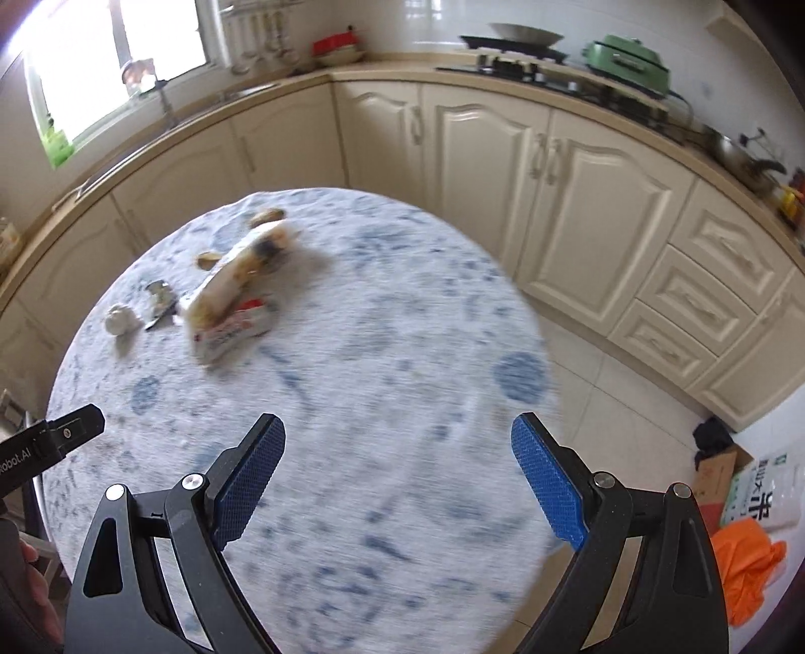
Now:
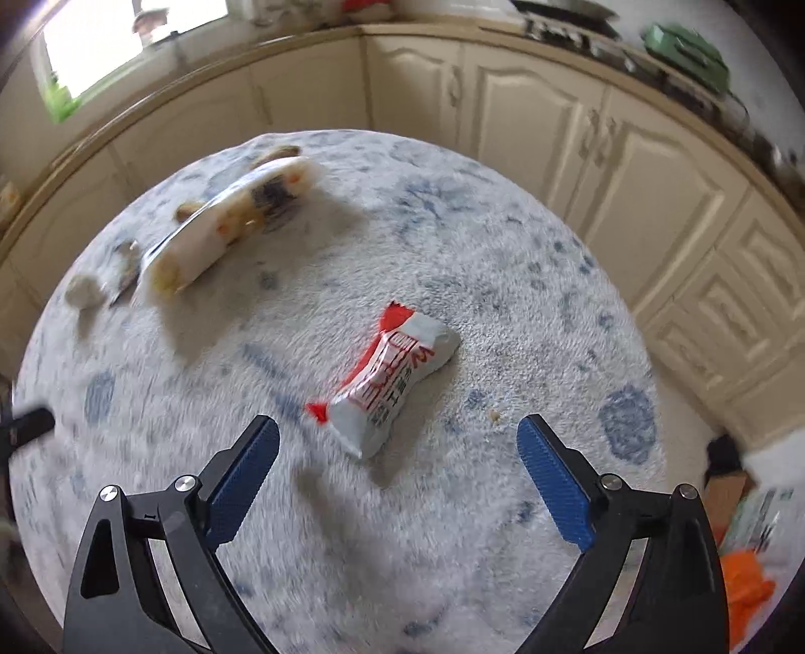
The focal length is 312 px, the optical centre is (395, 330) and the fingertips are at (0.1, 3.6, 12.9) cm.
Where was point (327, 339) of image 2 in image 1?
[314, 338]
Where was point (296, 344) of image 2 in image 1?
[295, 342]
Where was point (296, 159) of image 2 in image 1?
[282, 221]
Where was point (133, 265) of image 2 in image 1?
[165, 300]
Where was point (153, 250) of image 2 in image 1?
[189, 293]
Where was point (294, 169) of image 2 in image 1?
[281, 229]
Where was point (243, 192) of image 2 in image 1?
[247, 250]
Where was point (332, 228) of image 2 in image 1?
[312, 268]
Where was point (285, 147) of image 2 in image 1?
[273, 210]
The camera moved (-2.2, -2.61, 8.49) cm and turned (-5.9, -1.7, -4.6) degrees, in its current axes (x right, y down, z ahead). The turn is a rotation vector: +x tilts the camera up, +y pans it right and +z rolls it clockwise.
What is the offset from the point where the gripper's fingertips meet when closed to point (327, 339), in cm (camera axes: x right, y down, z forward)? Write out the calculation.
Match in image 1: (314, 338)
Lens distortion: small
Without the rotation = (314, 338) rotated by (5.9, 1.7, 4.6) degrees = (324, 300)
Shift in y = 300 - 339 = -39 px
Pixels from centre = 300 - 330 = -30 px
Depth = (focal length * move down - pixels from centre * move ahead) / shift = (312 * (-2.61) - (-30) * 8.49) / (-39) = (-814.32 - (-254.7)) / (-39) = -559.62 / (-39) = 14.3 cm
Right of the camera = (x - centre x) * depth / focal length = (327 - 395) * 14.3 / 312 = -3.1 cm
Down from the camera = (y - centre y) * depth / focal length = (339 - 330) * 14.3 / 312 = 0.4 cm
From the fingertips = (right, down, depth) - fingertips = (-3.1, 0.4, 14.3) - (0.1, 3.6, 12.9) = (-3.2, -3.2, 1.4) cm
Between the fingers? no
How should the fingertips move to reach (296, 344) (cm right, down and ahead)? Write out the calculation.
Match in image 1: (295, 342)
Lens distortion: small
Without the rotation = (295, 342) rotated by (5.9, 1.7, 4.6) degrees = (306, 302)
Shift in y = 302 - 344 = -42 px
Pixels from centre = 302 - 330 = -28 px
Depth = (focal length * move down - pixels from centre * move ahead) / shift = (312 * (-2.61) - (-28) * 8.49) / (-42) = (-814.32 - (-237.72)) / (-42) = -576.6 / (-42) = 13.7 cm
Right of the camera ≈ -4.5 cm
Down from the camera ≈ 0.6 cm
From the fingertips = (right, down, depth) - fingertips = (-4.5, 0.6, 13.7) - (0.1, 3.6, 12.9) = (-4.6, -3.0, 0.8) cm
Between the fingers? no
